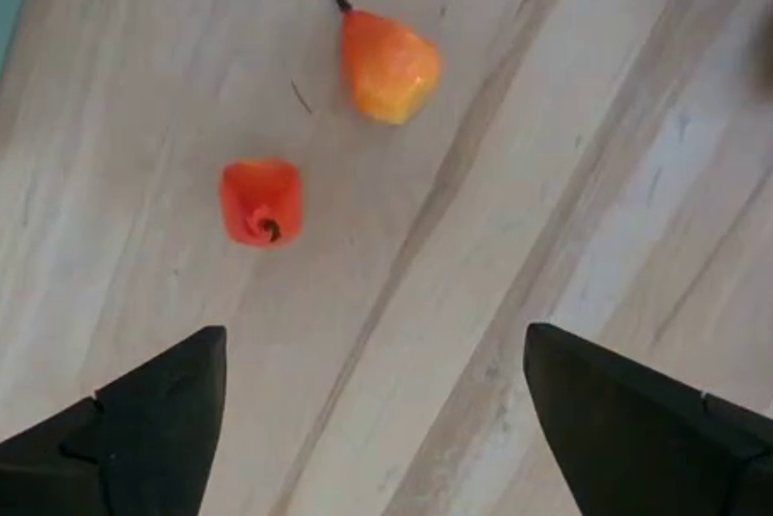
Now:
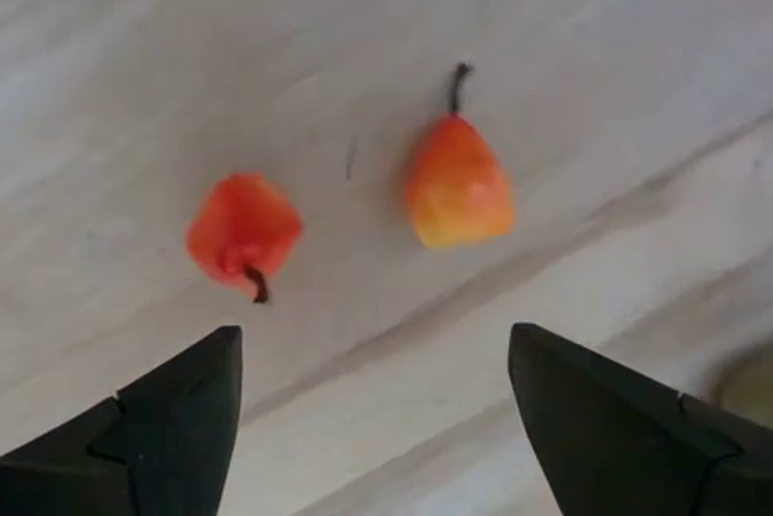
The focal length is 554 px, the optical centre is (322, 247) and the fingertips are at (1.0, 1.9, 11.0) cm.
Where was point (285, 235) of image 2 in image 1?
[285, 185]
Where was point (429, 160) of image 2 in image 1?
[351, 58]
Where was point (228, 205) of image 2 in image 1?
[232, 190]
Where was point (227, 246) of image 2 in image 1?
[246, 217]
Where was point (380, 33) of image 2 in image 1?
out of view
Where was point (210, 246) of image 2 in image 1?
[237, 223]
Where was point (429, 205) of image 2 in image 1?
[369, 94]
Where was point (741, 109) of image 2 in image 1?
out of view
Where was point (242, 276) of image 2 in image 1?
[270, 230]
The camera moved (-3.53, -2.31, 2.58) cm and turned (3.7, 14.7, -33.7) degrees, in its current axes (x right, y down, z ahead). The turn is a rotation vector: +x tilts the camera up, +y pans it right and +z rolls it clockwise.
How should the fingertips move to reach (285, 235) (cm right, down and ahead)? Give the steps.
Same point in image 1: (285, 185)
Lens distortion: small
Corrected for the turn = (285, 185) rotated by (-3.7, -14.7, 33.7) degrees = (178, 165)
Shift in x = 178 - 285 = -107 px
Pixels from centre = 178 - 322 = -144 px
Depth = (focal length × move right - pixels from centre × move ahead) / shift = (554 × (-3.53) - (-144) × 2.58) / (-107) = (-1955.62 - (-371.52)) / (-107) = -1584.1 / (-107) = 14.8 cm
Right of the camera = (x - centre x) × depth / focal length = (285 - 322) × 14.8 / 554 = -1.0 cm
Down from the camera = (y - centre y) × depth / focal length = (235 - 247) × 14.8 / 554 = -0.3 cm
Offset = (right, down, depth) - fingertips = (-1.0, -0.3, 14.8) - (1.0, 1.9, 11.0) = (-2.0, -2.2, 3.8) cm
Is that point where the fingertips would close? no
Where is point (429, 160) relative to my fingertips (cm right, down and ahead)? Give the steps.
Same point in image 1: (351, 58)
Lens distortion: small
Corrected for the turn = (351, 58) rotated by (-3.7, -14.7, 33.7) degrees = (305, 102)
Shift in x = 305 - 429 = -124 px
Pixels from centre = 305 - 322 = -17 px
Depth = (focal length × move right - pixels from centre × move ahead) / shift = (554 × (-3.53) - (-17) × 2.58) / (-124) = (-1955.62 - (-43.86)) / (-124) = -1911.76 / (-124) = 15.4 cm
Right of the camera = (x - centre x) × depth / focal length = (429 - 322) × 15.4 / 554 = 3.0 cm
Down from the camera = (y - centre y) × depth / focal length = (160 - 247) × 15.4 / 554 = -2.4 cm
Offset = (right, down, depth) - fingertips = (3.0, -2.4, 15.4) - (1.0, 1.9, 11.0) = (2.0, -4.3, 4.4) cm
Is that point where the fingertips would close? no
